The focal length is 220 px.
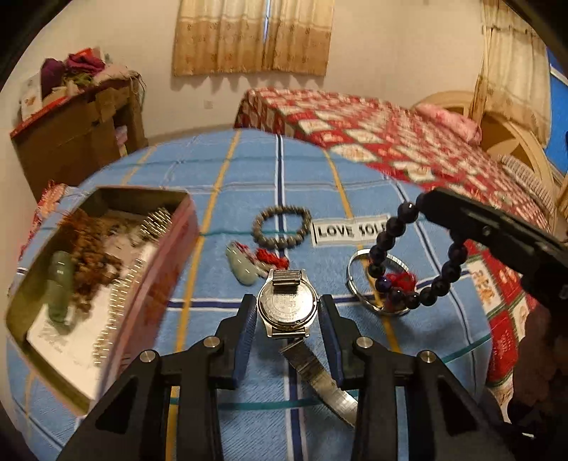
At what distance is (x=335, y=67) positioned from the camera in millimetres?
1710

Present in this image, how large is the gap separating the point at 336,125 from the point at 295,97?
1.638 feet

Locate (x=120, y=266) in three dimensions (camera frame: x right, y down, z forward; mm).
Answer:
(-157, 21, 163)

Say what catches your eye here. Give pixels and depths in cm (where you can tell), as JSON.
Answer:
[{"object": "red quilt", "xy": [408, 142], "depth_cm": 55.6}, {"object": "blue checked tablecloth", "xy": [355, 177], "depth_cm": 29.0}, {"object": "silver wristwatch", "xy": [287, 307], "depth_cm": 11.9}, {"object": "open tin box", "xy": [92, 284]}, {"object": "wooden cabinet", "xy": [78, 135]}, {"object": "silver bangle", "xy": [359, 284]}]

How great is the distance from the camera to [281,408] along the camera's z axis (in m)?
0.11

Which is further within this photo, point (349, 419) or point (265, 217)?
point (265, 217)

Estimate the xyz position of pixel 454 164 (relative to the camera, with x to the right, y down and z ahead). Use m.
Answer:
(0.579, -0.276, 0.547)

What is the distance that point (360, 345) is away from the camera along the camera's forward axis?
7.4 centimetres

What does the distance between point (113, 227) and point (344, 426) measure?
0.942 ft

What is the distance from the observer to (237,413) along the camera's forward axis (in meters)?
0.10

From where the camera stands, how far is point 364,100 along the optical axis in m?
1.22

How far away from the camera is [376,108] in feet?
3.42

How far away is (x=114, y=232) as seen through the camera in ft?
0.62

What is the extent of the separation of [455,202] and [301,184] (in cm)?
20.7

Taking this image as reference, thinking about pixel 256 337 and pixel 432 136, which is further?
pixel 432 136

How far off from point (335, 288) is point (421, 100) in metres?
2.60

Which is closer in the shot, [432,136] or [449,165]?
[449,165]

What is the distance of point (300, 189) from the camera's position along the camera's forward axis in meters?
0.27
